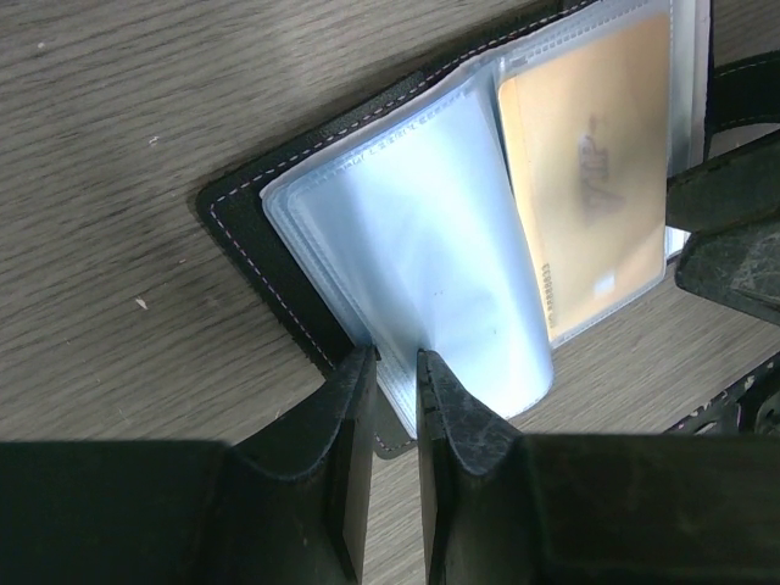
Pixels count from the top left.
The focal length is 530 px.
From fingertips to the golden-tan credit card @ (583, 106), what's the distance?
(a) 12 inches
(b) 23 inches
(c) 6 inches
(d) 3 inches
Answer:
d
